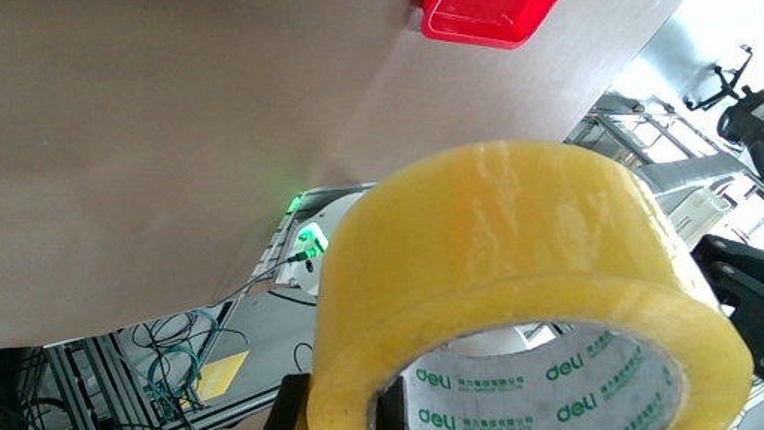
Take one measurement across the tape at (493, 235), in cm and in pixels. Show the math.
Real span ≈ 9.0 cm
Edges: (318, 314), (729, 322)
Span in pixels = √((729 - 318)² + (322 - 314)²) = 411 px
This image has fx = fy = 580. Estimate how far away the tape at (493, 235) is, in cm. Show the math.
Depth = focal length · real span / span in pixels = 580 · 9.0 / 411 = 12.7 cm
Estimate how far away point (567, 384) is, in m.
0.184
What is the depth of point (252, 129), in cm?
73.1
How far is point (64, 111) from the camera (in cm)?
55.1
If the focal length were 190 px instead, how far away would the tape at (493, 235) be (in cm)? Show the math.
Depth = focal length · real span / span in pixels = 190 · 9.0 / 411 = 4.2 cm
